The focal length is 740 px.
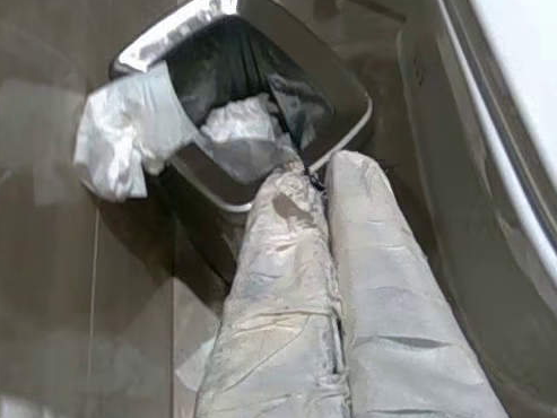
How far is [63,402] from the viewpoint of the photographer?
540 millimetres

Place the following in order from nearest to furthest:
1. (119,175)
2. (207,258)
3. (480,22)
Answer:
(480,22), (119,175), (207,258)

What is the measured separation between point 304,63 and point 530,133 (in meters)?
0.292

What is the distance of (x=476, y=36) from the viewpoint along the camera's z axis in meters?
0.493

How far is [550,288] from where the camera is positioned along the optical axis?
46.2 centimetres

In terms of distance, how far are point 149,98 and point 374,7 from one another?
1.783ft

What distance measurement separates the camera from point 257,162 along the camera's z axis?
684 mm

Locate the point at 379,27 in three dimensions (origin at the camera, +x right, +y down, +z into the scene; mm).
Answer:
(144, -261, 1070)

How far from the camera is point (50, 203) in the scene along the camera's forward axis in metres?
0.552

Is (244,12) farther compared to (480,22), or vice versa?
(244,12)

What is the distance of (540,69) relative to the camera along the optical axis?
461 mm

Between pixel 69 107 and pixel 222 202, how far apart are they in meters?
0.152

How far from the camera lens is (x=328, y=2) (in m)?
1.105

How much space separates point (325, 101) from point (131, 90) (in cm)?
17.7

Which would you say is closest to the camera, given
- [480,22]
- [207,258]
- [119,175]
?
[480,22]

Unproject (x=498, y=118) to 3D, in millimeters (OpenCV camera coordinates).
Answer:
(142, -59, 483)

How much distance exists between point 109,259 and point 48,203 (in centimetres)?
15.4

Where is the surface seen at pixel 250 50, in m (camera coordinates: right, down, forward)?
(-0.030, -0.164, 0.766)

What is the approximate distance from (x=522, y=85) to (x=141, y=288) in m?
0.474

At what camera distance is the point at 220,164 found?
0.656m

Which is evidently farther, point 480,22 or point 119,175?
point 119,175

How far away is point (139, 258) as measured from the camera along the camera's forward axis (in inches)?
31.09
